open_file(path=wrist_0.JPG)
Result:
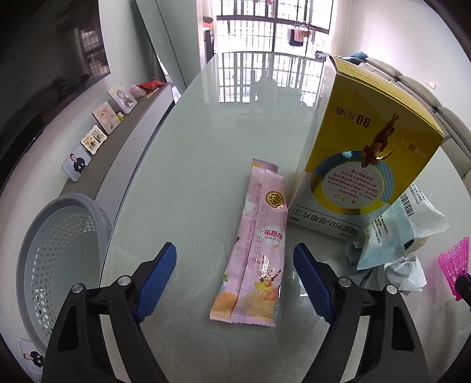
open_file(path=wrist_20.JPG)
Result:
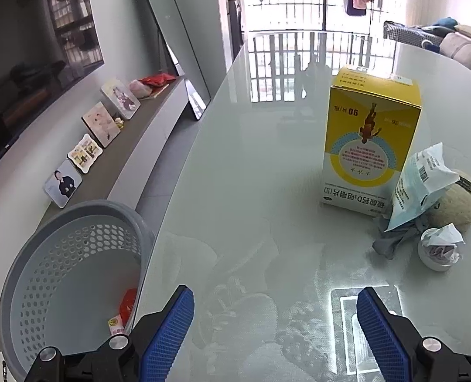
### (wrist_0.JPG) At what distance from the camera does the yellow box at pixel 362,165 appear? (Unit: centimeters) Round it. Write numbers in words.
seven centimetres

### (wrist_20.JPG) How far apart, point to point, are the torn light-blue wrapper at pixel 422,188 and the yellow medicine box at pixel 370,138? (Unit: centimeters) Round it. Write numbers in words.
six centimetres

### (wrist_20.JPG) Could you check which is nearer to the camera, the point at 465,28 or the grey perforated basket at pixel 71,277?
the grey perforated basket at pixel 71,277

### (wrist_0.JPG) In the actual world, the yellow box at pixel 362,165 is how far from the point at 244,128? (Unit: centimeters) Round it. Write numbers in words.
eighteen centimetres

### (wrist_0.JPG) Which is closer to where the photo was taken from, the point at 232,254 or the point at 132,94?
the point at 232,254

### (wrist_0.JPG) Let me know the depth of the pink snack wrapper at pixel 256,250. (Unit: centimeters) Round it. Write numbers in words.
eleven centimetres

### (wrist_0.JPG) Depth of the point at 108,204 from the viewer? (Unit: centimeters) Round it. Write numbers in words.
sixty-nine centimetres

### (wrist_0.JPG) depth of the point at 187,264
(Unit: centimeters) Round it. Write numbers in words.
twelve centimetres

